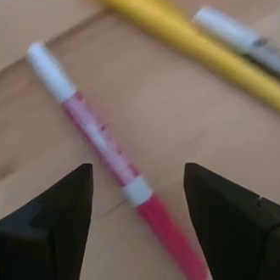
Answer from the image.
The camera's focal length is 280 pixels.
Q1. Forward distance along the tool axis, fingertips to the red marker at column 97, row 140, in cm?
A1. 2.9

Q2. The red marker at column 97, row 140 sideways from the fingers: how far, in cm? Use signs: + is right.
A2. -1.9

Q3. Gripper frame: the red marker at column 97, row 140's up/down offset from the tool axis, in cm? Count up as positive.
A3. +0.4

